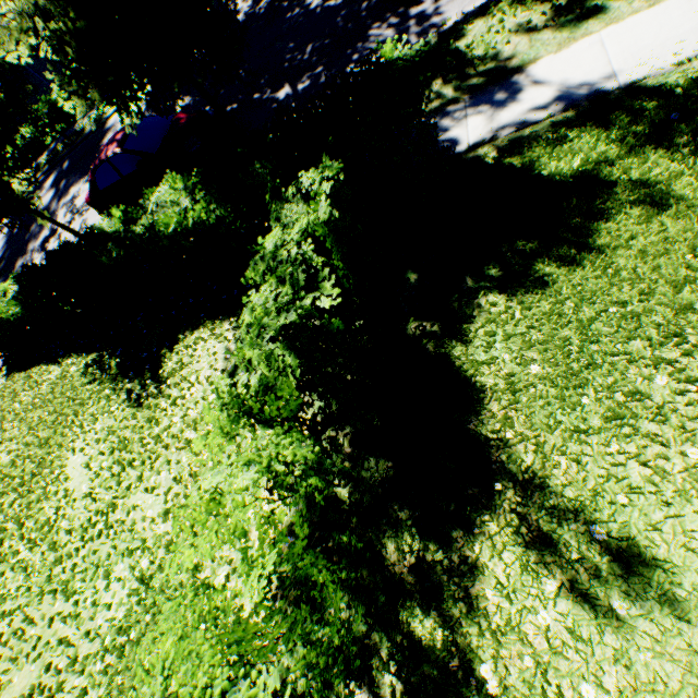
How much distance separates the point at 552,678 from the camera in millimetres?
2414

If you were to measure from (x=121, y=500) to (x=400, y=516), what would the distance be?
15.5 feet

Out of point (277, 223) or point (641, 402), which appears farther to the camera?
point (277, 223)

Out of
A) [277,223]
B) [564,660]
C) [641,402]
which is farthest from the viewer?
[277,223]

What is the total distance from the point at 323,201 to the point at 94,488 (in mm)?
6164

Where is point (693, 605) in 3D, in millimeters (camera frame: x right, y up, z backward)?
(2209, -1649, -2240)

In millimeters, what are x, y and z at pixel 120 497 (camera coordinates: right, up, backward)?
(-3611, -2353, -5516)

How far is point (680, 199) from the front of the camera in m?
3.40

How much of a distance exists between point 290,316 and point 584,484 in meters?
2.80

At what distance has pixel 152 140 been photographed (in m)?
8.92

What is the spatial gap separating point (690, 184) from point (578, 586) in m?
3.82

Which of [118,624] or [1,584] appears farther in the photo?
[1,584]

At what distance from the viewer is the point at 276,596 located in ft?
8.04

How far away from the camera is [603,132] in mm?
4188

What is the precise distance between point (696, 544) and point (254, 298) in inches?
158

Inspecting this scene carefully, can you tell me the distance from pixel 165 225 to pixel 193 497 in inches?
184

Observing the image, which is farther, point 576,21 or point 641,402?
point 576,21

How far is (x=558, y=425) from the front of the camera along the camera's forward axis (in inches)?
120

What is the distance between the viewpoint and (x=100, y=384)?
784 cm

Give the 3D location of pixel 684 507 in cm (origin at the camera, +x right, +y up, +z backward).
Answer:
(231, -109, -240)

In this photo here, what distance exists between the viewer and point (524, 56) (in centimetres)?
520

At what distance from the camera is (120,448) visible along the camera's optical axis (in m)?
6.19

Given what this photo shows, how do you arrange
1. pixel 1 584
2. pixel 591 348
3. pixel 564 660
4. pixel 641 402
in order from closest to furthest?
1. pixel 564 660
2. pixel 641 402
3. pixel 591 348
4. pixel 1 584
